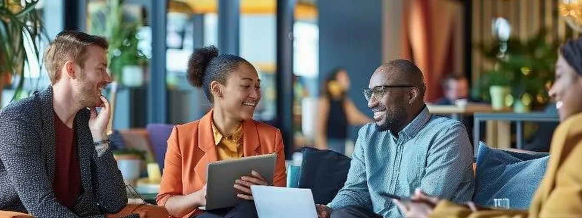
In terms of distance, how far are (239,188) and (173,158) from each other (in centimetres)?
44

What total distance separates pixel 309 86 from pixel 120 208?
13.2 metres

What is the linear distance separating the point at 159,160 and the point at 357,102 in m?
6.48

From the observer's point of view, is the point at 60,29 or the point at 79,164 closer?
the point at 79,164

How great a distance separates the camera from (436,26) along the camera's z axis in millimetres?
16920

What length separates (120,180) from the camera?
4.39 metres

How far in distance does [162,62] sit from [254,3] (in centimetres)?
551

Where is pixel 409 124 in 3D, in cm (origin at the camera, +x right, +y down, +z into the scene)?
(41, 5, 418)

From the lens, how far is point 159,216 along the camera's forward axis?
440cm

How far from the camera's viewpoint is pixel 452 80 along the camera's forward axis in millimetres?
13135

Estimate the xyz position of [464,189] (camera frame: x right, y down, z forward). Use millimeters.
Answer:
(596, 278, 4144)

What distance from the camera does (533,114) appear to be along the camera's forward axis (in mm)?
6608

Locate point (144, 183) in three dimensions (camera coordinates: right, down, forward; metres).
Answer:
(-0.76, 0.39, 6.29)

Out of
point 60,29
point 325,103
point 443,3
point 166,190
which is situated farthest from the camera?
point 443,3

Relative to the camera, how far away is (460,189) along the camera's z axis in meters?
4.15

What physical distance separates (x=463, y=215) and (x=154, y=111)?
6568 mm

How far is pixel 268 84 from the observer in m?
14.5

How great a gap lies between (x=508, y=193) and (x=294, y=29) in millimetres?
7159

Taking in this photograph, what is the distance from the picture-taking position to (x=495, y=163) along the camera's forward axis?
14.1ft

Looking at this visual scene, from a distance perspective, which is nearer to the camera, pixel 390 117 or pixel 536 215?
pixel 536 215

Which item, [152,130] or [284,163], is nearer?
[284,163]

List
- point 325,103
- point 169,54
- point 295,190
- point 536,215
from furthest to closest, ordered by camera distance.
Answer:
point 325,103 → point 169,54 → point 295,190 → point 536,215

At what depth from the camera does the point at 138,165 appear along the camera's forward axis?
246 inches
